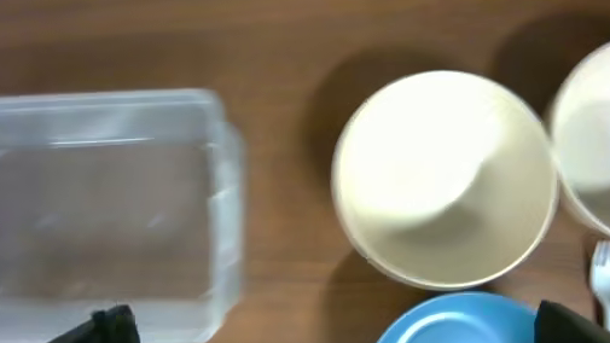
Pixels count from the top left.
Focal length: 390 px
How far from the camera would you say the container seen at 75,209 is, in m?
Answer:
approximately 0.400 m
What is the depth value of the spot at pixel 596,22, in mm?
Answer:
approximately 361 mm
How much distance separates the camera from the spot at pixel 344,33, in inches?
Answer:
approximately 15.3 in
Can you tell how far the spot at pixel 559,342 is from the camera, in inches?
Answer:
approximately 3.1 in
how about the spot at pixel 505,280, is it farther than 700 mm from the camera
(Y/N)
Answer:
N
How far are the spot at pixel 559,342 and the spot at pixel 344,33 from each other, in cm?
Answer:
approximately 35.5 cm
